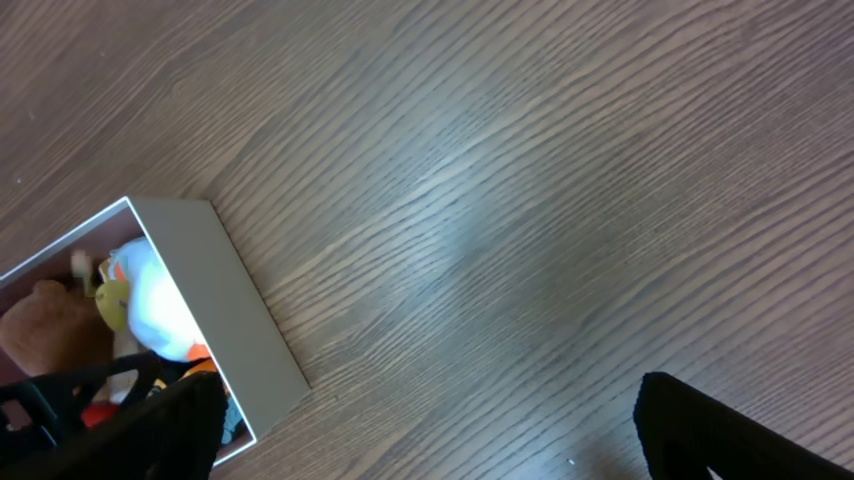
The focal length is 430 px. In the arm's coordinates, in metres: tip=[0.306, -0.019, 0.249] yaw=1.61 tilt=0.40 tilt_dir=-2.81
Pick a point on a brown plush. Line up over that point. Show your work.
Brown plush: pixel (55, 331)
Where the gripper would land: (463, 267)
Error right in the picture: about -0.302 m
Error up in the picture: about -0.047 m
Picture right, in the arm's axes = (cos(yaw), sin(yaw)) = (cos(1.61), sin(1.61)) = (-0.039, 0.999)
Picture up, in the arm's axes = (-sin(yaw), cos(yaw)) = (-0.999, -0.039)
Move = error right * picture right + error up * picture up = -0.302 * (-0.039, 0.999) + (-0.047) * (-0.999, -0.039) = (0.059, -0.300) m
Goal = tip + move = (0.306, -0.019) + (0.059, -0.300) = (0.365, -0.319) m
Length of the move = sqrt(0.059^2 + (-0.300)^2) = 0.306 m
Lined up before the move (within 0.02 m)? 0.306 >= 0.02, so no
